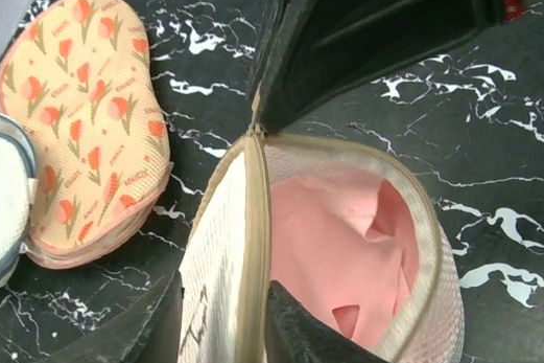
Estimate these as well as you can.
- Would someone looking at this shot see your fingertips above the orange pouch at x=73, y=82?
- No.
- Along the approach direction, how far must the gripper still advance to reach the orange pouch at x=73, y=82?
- About 35.3 centimeters.
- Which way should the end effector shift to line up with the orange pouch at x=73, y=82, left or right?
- Left.
